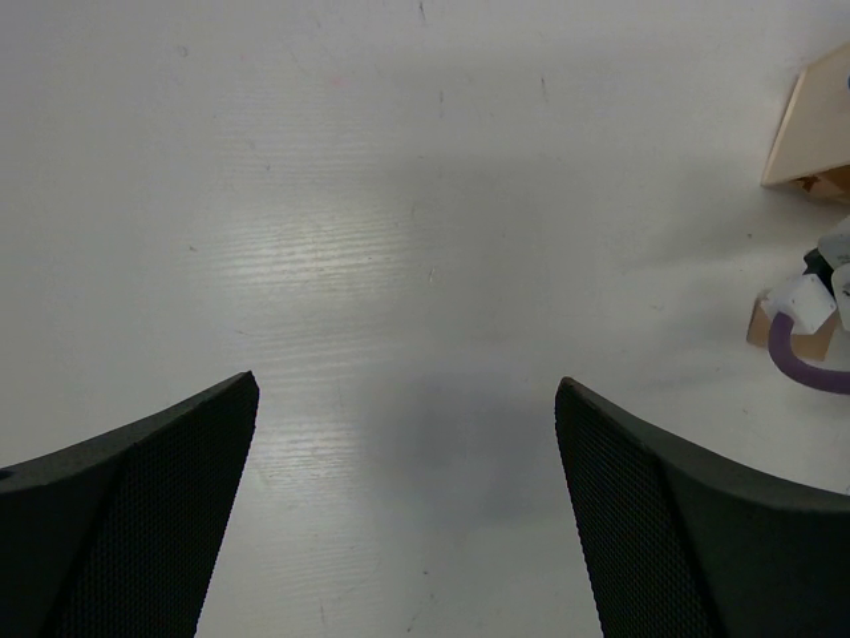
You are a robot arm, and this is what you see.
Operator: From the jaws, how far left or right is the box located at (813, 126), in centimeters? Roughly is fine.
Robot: 23cm right.
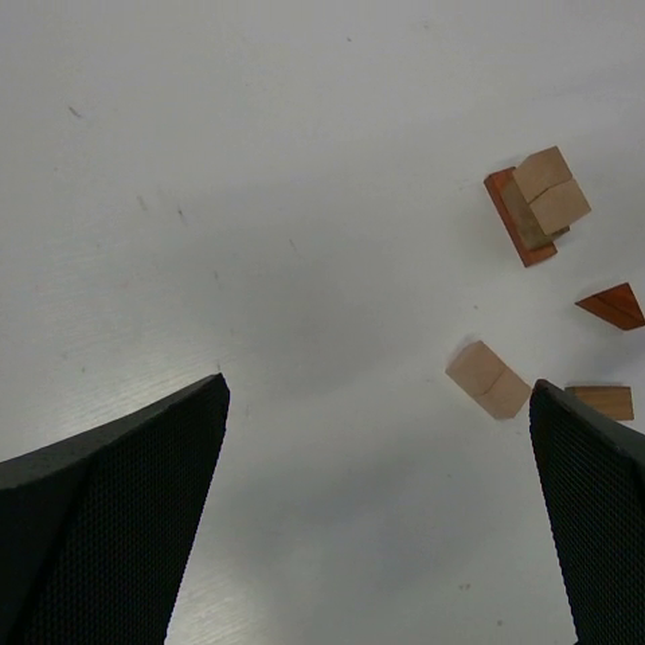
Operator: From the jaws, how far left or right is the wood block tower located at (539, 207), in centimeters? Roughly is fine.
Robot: 12cm right.
